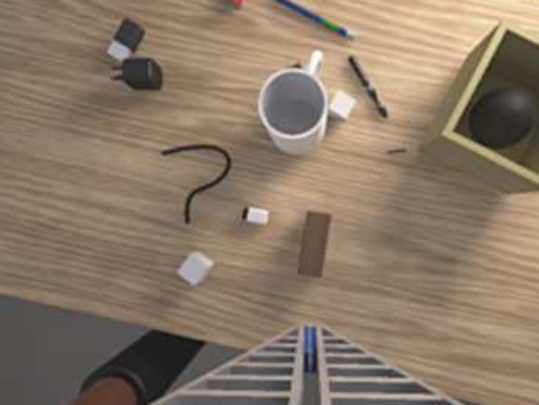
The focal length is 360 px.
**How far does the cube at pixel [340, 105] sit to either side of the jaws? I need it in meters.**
Right: 0.035 m

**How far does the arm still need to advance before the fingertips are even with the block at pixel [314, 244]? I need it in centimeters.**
About 25.4 cm

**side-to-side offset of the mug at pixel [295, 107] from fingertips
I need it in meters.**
Left: 0.019 m

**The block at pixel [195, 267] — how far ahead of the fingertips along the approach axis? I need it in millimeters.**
About 265 mm

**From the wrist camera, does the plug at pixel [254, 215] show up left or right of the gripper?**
Left

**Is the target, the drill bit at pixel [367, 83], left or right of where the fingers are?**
Right

